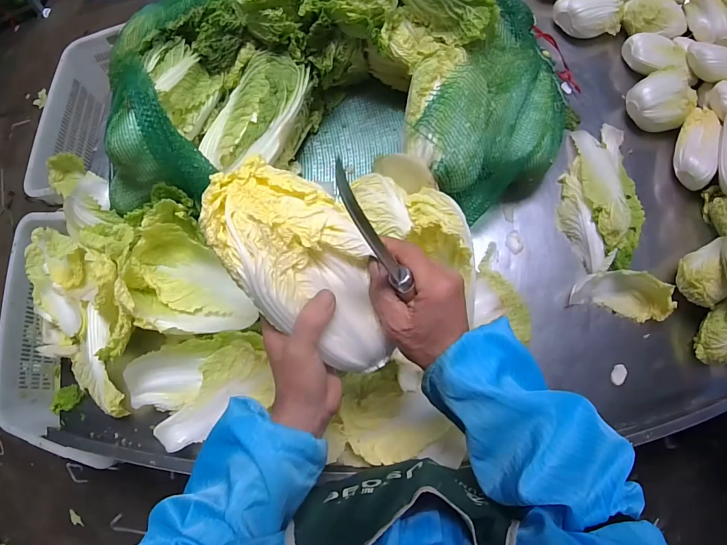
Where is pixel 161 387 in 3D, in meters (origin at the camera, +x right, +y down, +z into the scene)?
(-0.268, 0.164, 0.511)

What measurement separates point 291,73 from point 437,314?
0.440 m

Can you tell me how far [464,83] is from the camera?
52.6cm

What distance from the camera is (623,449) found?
11.01 inches

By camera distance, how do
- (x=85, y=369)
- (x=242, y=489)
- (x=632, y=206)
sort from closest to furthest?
(x=242, y=489)
(x=85, y=369)
(x=632, y=206)

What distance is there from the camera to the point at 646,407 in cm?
54.9

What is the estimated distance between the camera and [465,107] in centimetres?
53.4

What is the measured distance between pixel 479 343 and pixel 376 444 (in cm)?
25.0

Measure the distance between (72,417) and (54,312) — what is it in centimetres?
18.4

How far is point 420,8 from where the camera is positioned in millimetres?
537

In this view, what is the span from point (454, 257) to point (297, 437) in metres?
0.286

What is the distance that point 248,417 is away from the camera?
1.045 ft

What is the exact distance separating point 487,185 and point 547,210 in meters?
0.145

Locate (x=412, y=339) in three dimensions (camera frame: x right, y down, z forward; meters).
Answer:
(0.038, 0.052, 0.322)

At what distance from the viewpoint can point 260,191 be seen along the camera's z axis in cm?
31.8

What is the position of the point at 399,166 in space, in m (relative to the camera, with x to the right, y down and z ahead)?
(0.051, -0.144, 0.563)

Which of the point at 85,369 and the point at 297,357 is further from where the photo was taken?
the point at 85,369

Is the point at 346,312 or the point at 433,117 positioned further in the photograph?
the point at 433,117

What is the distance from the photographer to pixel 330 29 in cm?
56.1

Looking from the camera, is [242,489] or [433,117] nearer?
[242,489]

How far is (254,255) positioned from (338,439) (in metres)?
0.272

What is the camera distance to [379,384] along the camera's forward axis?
0.549 m

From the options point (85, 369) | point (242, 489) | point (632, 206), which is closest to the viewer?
point (242, 489)
